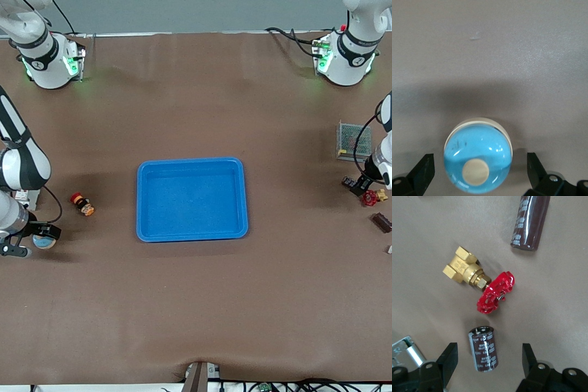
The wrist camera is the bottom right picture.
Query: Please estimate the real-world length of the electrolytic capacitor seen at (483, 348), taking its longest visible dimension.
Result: ~5.3 cm
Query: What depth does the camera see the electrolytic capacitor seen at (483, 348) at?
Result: ~17.8 cm
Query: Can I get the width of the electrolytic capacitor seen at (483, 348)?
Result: ~2.7 cm
